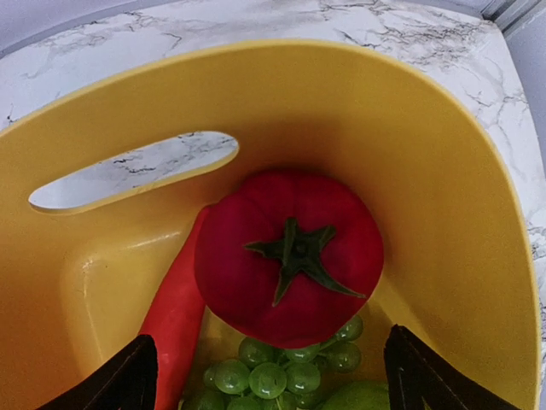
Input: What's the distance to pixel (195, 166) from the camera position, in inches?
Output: about 6.8in
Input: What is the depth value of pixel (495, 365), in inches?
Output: about 2.7in
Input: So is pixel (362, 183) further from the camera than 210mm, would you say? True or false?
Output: false
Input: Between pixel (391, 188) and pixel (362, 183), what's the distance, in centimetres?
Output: about 1.4cm
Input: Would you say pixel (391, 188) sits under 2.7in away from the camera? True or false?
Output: false
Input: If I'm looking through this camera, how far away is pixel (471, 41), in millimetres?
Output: about 196mm
